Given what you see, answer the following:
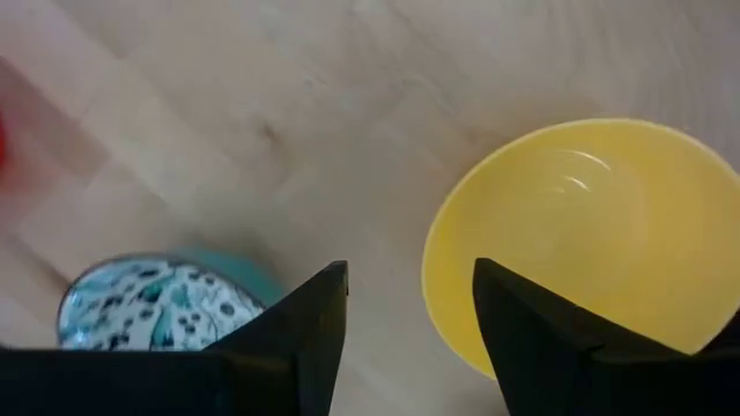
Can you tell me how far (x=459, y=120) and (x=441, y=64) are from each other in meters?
0.026

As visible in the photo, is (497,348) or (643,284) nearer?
(497,348)

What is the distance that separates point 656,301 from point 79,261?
0.314m

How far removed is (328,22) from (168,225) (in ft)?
0.455

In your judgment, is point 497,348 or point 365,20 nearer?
point 497,348

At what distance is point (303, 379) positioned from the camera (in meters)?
0.063

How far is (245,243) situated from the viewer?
204 mm

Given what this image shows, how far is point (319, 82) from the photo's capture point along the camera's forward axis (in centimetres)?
17.1

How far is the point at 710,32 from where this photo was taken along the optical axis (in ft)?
0.480

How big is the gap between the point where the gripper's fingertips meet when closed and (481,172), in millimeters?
76

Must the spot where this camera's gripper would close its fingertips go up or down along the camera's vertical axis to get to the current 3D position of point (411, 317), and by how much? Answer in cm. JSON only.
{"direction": "down", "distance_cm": 4.0}

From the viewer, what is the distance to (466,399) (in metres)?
0.222

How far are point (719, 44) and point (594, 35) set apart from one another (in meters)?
0.047

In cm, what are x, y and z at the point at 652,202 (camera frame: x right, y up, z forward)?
(12.4, 0.3, 16.3)

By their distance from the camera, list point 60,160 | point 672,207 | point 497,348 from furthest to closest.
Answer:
point 60,160, point 672,207, point 497,348

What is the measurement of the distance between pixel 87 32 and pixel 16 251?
0.147 meters

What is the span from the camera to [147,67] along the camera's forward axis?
0.179 metres

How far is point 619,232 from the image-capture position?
6.80 inches

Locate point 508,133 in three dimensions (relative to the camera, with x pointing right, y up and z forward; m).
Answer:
(0.061, 0.035, 0.168)

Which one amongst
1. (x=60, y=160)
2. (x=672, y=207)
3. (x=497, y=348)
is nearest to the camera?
(x=497, y=348)

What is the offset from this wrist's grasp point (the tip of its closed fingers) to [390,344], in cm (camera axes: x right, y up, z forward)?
(0.0, -5.9, 10.6)

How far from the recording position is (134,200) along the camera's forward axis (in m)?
0.205

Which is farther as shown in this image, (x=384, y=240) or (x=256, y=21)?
(x=384, y=240)

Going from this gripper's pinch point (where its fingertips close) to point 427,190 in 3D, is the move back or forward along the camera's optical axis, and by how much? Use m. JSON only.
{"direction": "forward", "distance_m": 0.072}

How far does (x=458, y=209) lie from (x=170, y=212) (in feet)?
0.504

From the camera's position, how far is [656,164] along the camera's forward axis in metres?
0.154

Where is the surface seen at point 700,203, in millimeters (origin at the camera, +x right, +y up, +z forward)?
(135, 3, 152)
